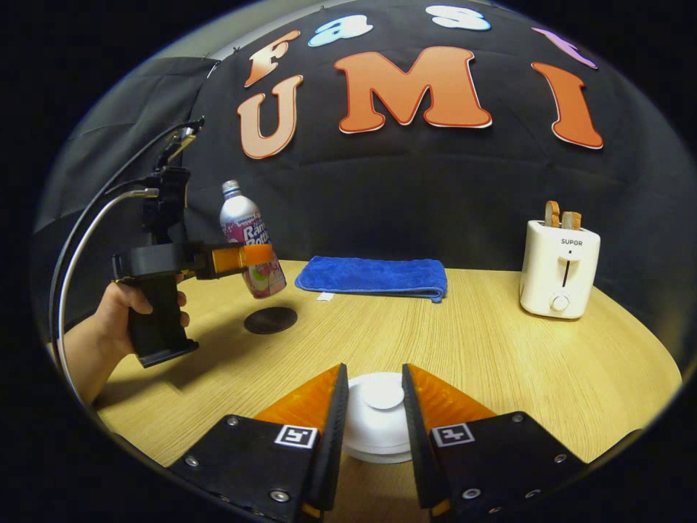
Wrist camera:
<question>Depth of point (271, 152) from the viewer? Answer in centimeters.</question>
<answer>62.4 cm</answer>
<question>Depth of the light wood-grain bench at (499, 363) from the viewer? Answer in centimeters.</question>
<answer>20.7 cm</answer>
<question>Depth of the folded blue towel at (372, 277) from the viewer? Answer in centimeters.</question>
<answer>52.0 cm</answer>
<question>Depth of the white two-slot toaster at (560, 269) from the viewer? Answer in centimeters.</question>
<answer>23.9 cm</answer>
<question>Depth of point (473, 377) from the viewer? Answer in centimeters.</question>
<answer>19.8 cm</answer>
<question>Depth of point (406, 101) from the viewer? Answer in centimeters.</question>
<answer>41.7 cm</answer>
